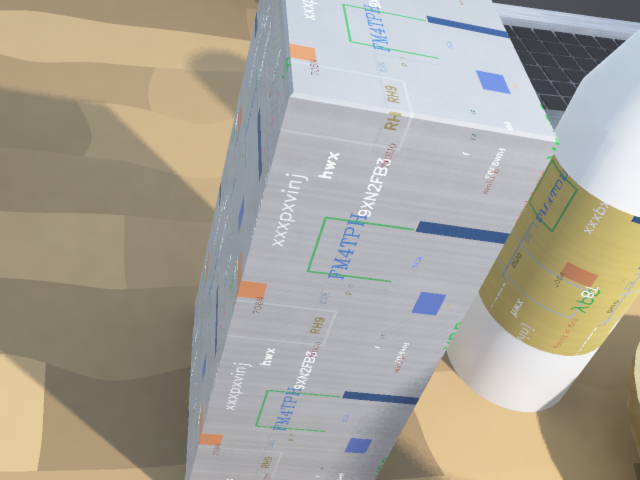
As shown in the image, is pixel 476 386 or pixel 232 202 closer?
pixel 232 202

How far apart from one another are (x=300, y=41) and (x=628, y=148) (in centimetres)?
13.4

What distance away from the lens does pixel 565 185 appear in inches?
11.43

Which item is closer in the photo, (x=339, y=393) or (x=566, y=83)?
(x=339, y=393)

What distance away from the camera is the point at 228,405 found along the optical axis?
0.808ft

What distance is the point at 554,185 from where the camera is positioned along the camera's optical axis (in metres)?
0.295

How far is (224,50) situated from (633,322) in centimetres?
29.4

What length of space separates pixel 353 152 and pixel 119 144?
10.46 inches

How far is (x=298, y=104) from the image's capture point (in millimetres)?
173

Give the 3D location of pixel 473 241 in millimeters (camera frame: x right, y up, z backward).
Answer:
(39, 0, -205)

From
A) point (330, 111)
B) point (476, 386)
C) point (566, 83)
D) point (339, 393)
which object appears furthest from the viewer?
point (566, 83)

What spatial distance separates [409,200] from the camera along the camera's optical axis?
0.194 metres

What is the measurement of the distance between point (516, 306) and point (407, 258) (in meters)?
0.131

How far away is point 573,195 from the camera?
0.288 m

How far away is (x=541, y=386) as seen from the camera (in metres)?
0.344

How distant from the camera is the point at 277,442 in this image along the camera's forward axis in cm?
26.2

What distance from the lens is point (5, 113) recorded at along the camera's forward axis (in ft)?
1.370

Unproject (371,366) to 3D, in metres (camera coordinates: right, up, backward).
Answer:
(0.015, -0.037, -0.238)

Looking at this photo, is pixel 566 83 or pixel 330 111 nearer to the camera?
pixel 330 111

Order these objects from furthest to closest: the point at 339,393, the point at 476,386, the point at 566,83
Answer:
the point at 566,83 > the point at 476,386 > the point at 339,393

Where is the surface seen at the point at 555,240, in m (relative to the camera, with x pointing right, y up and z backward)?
(0.088, 0.000, -0.300)

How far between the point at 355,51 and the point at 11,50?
331 millimetres

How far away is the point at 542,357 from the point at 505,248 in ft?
0.158
